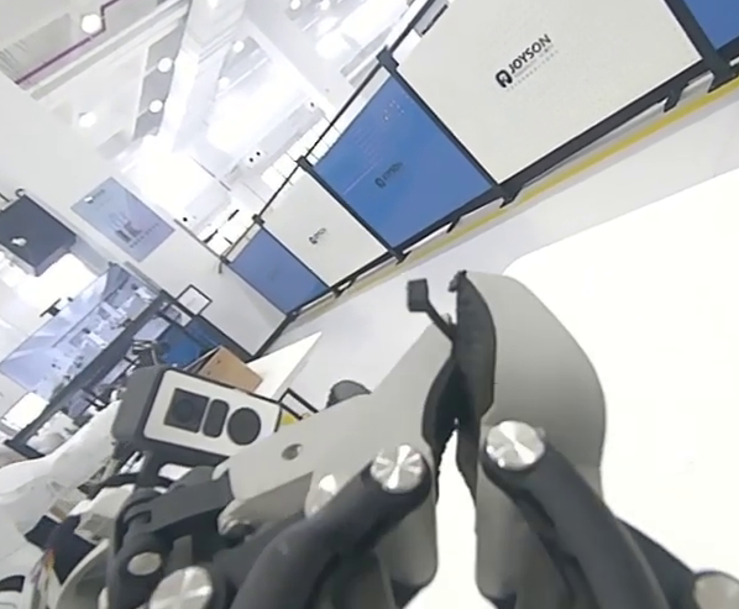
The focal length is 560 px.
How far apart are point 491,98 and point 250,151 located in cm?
362.8

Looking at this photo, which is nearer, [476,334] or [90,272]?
[476,334]

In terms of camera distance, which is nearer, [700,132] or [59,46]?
[700,132]

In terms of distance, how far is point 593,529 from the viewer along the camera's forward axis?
0.072 meters

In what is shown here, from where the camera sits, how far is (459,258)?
3246mm

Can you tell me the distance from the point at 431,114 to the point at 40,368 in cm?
320.0

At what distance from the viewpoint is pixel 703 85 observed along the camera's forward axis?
2204 millimetres

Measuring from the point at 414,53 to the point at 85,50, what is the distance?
3.298 metres

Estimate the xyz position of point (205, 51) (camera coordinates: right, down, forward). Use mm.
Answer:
(-1418, -2370, 5684)

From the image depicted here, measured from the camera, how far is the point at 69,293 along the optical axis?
471.7cm

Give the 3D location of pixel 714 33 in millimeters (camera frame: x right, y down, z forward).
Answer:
(1422, -1121, 2004)

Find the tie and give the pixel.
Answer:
(420,295)

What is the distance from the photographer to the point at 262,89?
5948 mm

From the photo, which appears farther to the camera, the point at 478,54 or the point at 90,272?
the point at 90,272

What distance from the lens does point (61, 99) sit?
17.037 ft

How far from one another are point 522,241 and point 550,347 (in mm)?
2694

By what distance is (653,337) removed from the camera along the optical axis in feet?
1.243

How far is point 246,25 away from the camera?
575.0 centimetres
